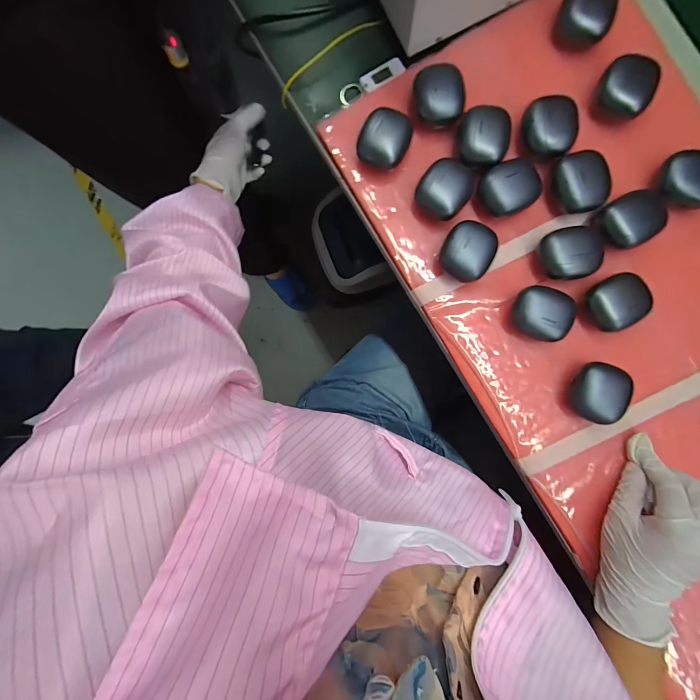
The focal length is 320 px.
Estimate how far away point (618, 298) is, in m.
0.305
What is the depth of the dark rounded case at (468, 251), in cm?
32.2
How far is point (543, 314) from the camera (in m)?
0.305
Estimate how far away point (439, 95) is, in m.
0.312
